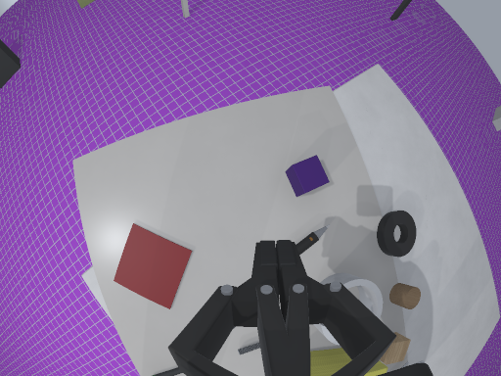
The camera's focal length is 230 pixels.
Does the block at (306, 175) lie left or right of the jaws? Answer in a sentence.
The lateral correction needed for the block at (306, 175) is to the right.

Which way must you shift to be aligned with the block at (396, 350): left or right? Answer in a sentence.
In this image, the block at (396, 350) sits on the gripper's right.

left or right of the jaws: the roll of tape at (387, 233)
Answer in a sentence.
With respect to the fingers, the roll of tape at (387, 233) is located on the right.

Which way is the pen at (169, 372), left or right of the gripper jaws? Answer in a sentence.
Compared with the jaws, the pen at (169, 372) is off to the left.

To get my fingers lined up with the cylinder, which way and how far do I move sideways? Answer in a sentence.
Centering the tool tip on the cylinder calls for a sideways translation of 21.4 cm to the right.

up or down, end-effector frame, gripper line to the cylinder, how far
Answer in a sentence.
In the end effector frame, the vertical misalignment between the approach axis and the cylinder is 16.5 cm down.

lateral/vertical alignment correction for the tile at (152, 265)
Answer in a sentence.
Lining up the fingers on the tile at (152, 265) means moving them 14.4 cm to the left and 11.4 cm down.

where's pixel (195, 137) from the tool tip, lateral vertical and depth
Answer in a sentence.
Using the gripper's own axes, the move from the fingertips to pixel (195, 137) is 9.4 cm to the left, 3.4 cm up and 21.1 cm forward.

